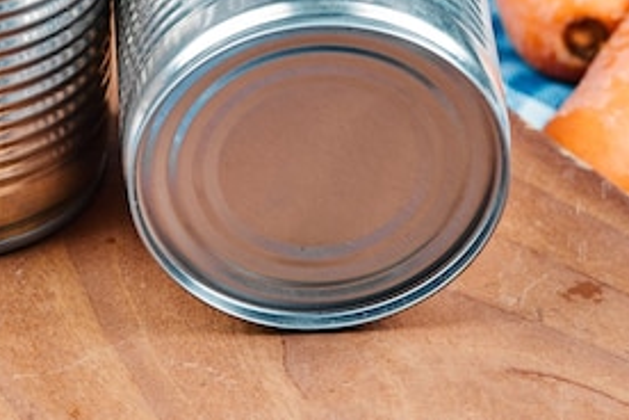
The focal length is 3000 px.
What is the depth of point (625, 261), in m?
0.607
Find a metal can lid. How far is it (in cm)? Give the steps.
Position in the image: (320, 167)
Edges: (133, 195), (507, 144)
Size in the image = √((507 - 133)² + (195 - 144)²) = 377 px
True size ≈ 7.1 cm
Distance from the camera = focal length × true size / size in the image = 3000 × 7.1 / 377 = 56.5 cm
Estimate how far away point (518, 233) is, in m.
0.614
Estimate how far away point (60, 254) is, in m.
0.604
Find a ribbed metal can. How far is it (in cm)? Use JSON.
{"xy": [306, 60], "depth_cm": 55.2}
